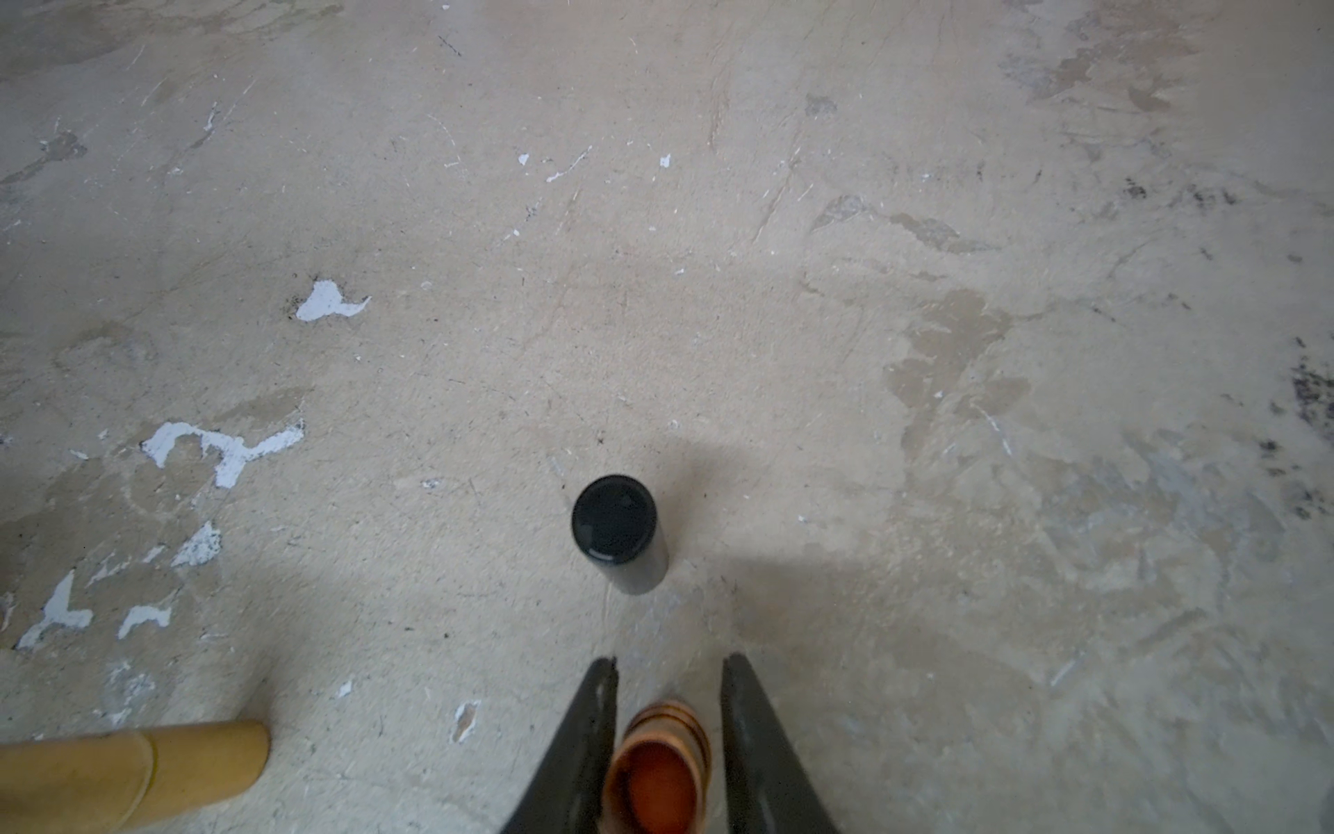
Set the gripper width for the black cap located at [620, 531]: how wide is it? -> about 0.8 inches
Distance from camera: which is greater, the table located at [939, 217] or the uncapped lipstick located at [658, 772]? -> the table
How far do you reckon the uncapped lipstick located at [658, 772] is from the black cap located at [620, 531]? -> about 1.7 inches
